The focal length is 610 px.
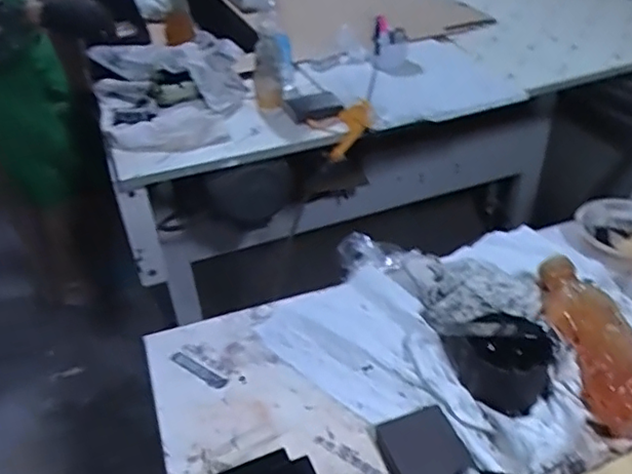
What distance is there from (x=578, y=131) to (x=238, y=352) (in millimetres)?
1491

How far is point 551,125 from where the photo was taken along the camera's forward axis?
1.889m

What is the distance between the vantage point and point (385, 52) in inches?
53.23

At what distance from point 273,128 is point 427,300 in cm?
57.4

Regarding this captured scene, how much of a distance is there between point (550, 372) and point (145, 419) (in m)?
1.364

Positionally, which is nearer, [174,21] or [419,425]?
[419,425]

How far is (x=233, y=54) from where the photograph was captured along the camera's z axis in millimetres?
1447

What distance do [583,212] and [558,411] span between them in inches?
13.32

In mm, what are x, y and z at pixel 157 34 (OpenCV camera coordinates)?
(-461, -589, 1769)

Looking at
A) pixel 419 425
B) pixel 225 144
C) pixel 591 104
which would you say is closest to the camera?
pixel 419 425

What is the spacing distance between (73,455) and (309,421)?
123.2 cm

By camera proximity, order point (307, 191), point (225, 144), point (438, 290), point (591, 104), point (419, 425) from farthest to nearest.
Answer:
point (591, 104)
point (307, 191)
point (225, 144)
point (438, 290)
point (419, 425)

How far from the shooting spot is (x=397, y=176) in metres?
1.827

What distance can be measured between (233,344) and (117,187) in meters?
0.469

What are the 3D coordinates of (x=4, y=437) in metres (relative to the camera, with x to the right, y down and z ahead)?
(-0.832, 0.536, 1.627)

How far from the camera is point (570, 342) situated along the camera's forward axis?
625 millimetres

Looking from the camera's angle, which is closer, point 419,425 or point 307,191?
point 419,425

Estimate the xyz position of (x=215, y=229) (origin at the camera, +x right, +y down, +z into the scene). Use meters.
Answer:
(-0.248, -0.019, 1.511)

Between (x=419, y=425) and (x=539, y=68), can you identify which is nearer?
(x=419, y=425)

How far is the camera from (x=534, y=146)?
1.939 metres

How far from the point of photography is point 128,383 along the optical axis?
1.818 m

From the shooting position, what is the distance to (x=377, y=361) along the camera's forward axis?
0.693m

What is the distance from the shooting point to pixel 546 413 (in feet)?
2.042
